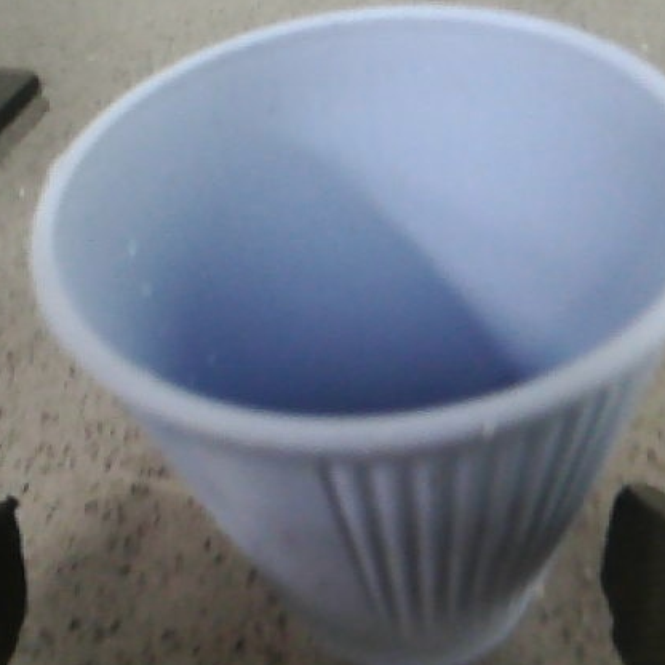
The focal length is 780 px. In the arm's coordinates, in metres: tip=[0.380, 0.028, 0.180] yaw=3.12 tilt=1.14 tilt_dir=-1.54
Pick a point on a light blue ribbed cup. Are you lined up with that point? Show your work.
Light blue ribbed cup: at (381, 258)
Going straight down, the gripper lands at: (350, 640)
Gap right in the picture ≈ 0.014 m
Gap up in the picture ≈ 0.052 m
Picture right, in the arm's axes = (cos(yaw), sin(yaw)) = (cos(3.12), sin(3.12)) = (-1.000, 0.022)
Picture up, in the arm's axes = (-sin(yaw), cos(yaw)) = (-0.022, -1.000)
Move = gap right × picture right + gap up × picture up = 0.014 × (-1.000, 0.022) + 0.052 × (-0.022, -1.000) = (-0.015, -0.052) m
Target = tip + move = (0.380, 0.028) + (-0.015, -0.052) = (0.365, -0.024) m
Length of the move = √((-0.015)² + (-0.052)²) = 0.054 m
Lined up (within 0.02 m)? 0.054 ≥ 0.02, so no
